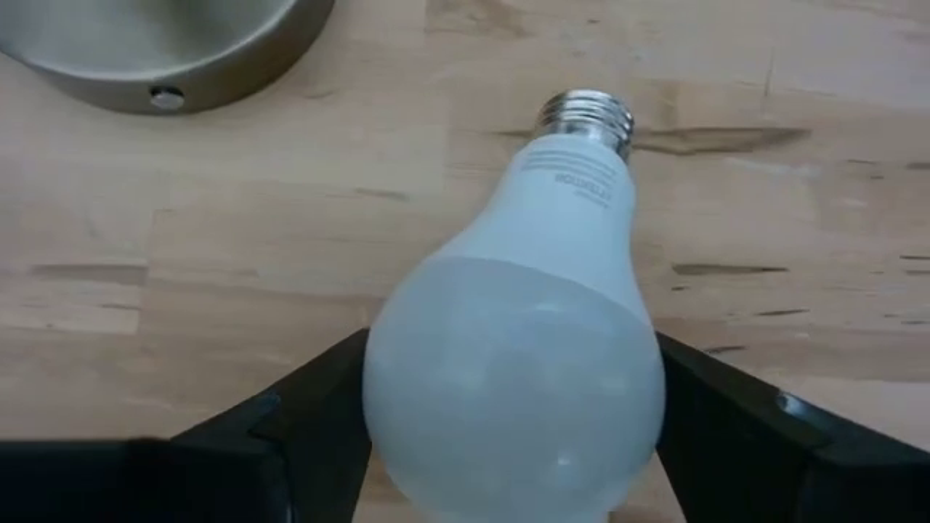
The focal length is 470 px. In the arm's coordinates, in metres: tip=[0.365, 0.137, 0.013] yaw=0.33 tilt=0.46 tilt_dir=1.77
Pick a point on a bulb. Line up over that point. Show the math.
Bulb: at (515, 378)
Going straight down, the gripper lands at: (513, 344)
Gap right in the image ≈ -0.005 m
Gap up in the image ≈ -0.003 m
Image right, in the arm's axes = (cos(yaw), sin(yaw)) = (cos(0.33), sin(0.33)) = (0.946, 0.324)
Image up, in the arm's axes = (-sin(yaw), cos(yaw)) = (-0.324, 0.946)
Move = gap right × image right + gap up × image up = -0.005 × (0.946, 0.324) + (-0.003) × (-0.324, 0.946) = (-0.004, -0.004) m
New position = tip + move = (0.365, 0.137) + (-0.004, -0.004) = (0.361, 0.133) m
Distance to move = √((-0.004)² + (-0.004)²) = 0.006 m
Lined up before moving (within 0.02 m)? 0.006 < 0.02, so yes
